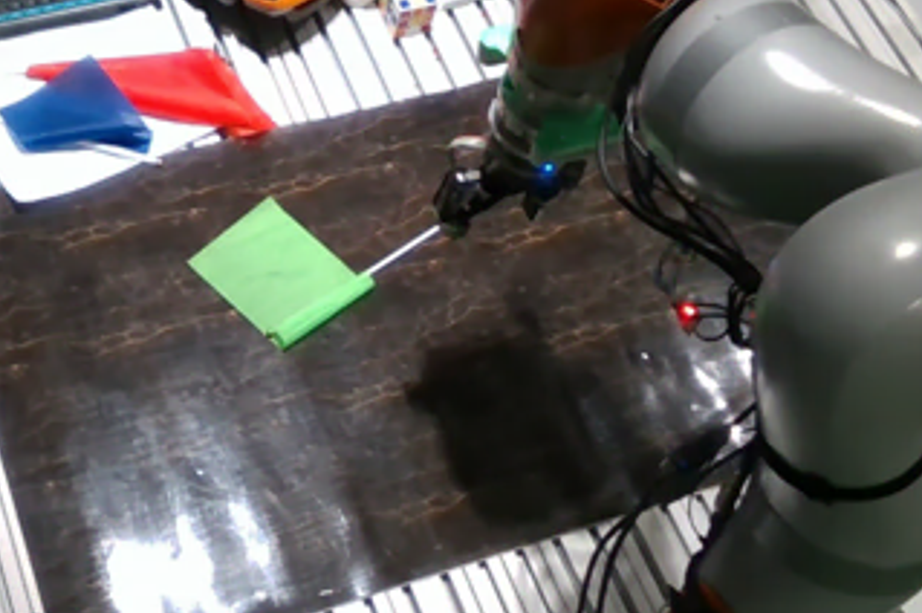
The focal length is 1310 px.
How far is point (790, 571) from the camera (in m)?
0.88
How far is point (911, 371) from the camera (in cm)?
70.7
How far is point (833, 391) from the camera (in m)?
0.72
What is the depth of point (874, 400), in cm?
72.2
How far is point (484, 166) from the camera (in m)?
1.24
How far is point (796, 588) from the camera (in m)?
0.88
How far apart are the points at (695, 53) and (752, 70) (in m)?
0.04
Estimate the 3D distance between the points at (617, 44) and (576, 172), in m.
0.28
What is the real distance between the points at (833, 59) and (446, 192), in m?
0.47
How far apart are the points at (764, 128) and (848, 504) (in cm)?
23.9
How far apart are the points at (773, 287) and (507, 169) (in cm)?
48.9
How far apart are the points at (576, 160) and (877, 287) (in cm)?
58.6
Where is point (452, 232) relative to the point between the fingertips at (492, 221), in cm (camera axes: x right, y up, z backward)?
-4.4, -1.4, 2.5
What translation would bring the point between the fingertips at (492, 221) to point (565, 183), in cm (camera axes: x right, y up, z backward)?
6.6, 3.3, 3.8
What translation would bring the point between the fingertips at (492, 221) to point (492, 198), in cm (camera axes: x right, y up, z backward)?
-1.2, 1.2, 8.2
